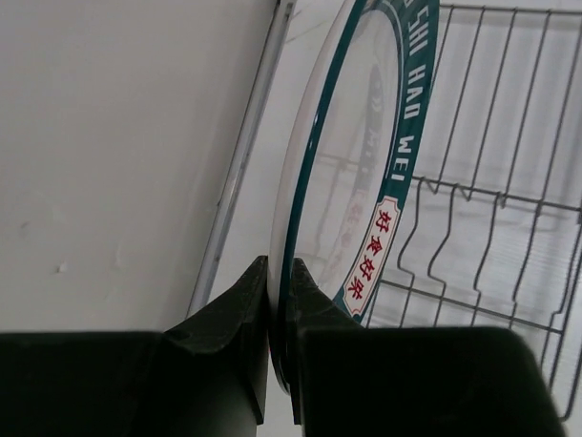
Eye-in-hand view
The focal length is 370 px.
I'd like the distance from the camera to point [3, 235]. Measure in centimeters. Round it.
26 centimeters
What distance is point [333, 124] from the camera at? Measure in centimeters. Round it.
18 centimeters
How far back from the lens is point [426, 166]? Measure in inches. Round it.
15 inches
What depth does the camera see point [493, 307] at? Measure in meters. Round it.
0.35 meters
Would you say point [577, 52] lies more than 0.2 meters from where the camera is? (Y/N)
Y
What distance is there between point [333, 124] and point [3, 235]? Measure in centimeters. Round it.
24 centimeters
